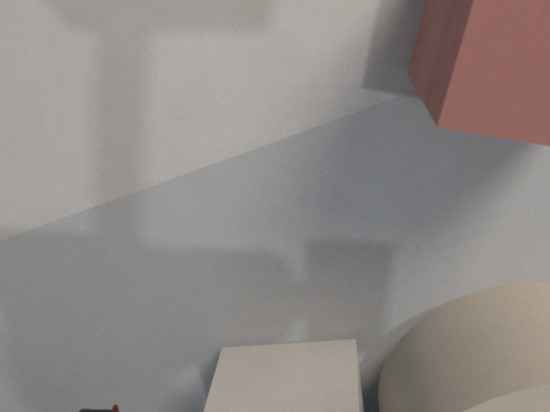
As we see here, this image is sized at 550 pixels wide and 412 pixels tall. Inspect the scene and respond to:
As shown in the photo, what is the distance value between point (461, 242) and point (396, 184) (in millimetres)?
33

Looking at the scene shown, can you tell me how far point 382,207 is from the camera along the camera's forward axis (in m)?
0.17

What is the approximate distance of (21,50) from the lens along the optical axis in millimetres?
162

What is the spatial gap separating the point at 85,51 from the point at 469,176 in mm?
130

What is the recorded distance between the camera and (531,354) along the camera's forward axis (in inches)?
5.93

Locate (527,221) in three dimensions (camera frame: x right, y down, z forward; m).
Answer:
(0.088, 0.005, 0.169)

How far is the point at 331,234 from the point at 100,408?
0.14m

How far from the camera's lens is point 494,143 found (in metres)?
0.16

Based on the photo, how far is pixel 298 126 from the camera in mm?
163

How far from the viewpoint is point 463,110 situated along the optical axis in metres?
0.10

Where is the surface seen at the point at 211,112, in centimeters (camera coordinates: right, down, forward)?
(-2.0, -3.0, 16.4)

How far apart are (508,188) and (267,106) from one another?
3.35 inches

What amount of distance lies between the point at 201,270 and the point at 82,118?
68 millimetres

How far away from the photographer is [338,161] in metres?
0.17

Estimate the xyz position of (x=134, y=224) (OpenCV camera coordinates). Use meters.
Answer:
(-0.051, 0.007, 0.187)

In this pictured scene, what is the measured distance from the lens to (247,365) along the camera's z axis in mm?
197

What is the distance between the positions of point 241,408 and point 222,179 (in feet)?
0.27

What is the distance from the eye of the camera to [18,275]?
20.4 centimetres
